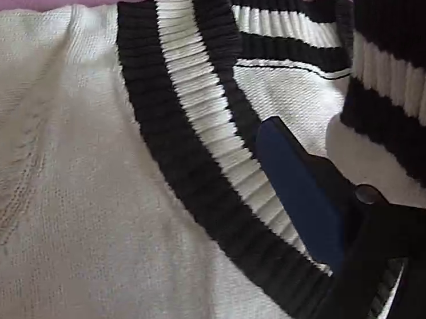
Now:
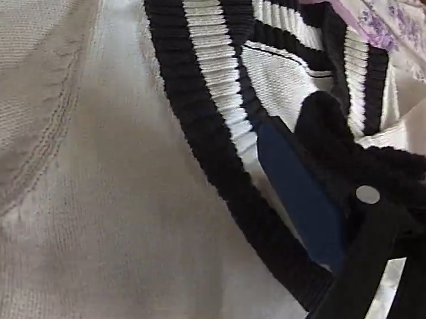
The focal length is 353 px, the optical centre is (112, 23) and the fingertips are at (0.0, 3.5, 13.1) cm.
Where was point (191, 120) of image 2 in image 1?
[171, 160]
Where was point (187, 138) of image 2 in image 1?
[167, 179]
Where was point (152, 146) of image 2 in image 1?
[128, 191]
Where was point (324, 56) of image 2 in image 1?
[343, 52]
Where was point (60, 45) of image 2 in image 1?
[31, 108]
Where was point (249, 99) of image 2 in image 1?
[245, 124]
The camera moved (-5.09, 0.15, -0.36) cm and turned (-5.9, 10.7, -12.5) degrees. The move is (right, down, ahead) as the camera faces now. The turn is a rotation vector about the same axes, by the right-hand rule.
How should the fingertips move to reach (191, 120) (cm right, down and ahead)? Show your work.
Same point in image 1: (171, 160)
Lens distortion: large, but it has little effect on this depth
With the camera's turn undone = (171, 160) rotated by (5.9, -10.7, 12.5) degrees = (78, 121)
Disparity in x = 78 − 191 = -113 px
Pixels from centre = 78 − 112 = -34 px
Depth = (focal length × move right − pixels from centre × move ahead) / disparity = (353 × (-5.09) − (-34) × (-0.36)) / (-113) = (-1796.77 − 12.24) / (-113) = -1809.01 / (-113) = 16.0 cm
Right of the camera ≈ 3.8 cm
Down from the camera ≈ 4.6 cm
From the fingertips = (right, down, depth) − fingertips = (3.8, 4.6, 16.0) − (0.0, 3.5, 13.1) = (3.8, 1.1, 2.9) cm
Between the fingers? no
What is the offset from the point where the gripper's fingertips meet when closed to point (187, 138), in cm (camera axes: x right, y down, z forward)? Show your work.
Same point in image 1: (167, 179)
Lens distortion: large, but it has little effect on this depth
With the camera's turn undone = (167, 179) rotated by (5.9, -10.7, 12.5) degrees = (71, 138)
Disparity in x = 71 − 187 = -116 px
Pixels from centre = 71 − 112 = -41 px
Depth = (focal length × move right − pixels from centre × move ahead) / disparity = (353 × (-5.09) − (-41) × (-0.36)) / (-116) = (-1796.77 − 14.76) / (-116) = -1811.53 / (-116) = 15.6 cm
Right of the camera ≈ 3.5 cm
Down from the camera ≈ 5.4 cm
From the fingertips = (right, down, depth) − fingertips = (3.5, 5.4, 15.6) − (0.0, 3.5, 13.1) = (3.5, 1.9, 2.5) cm
Between the fingers? no
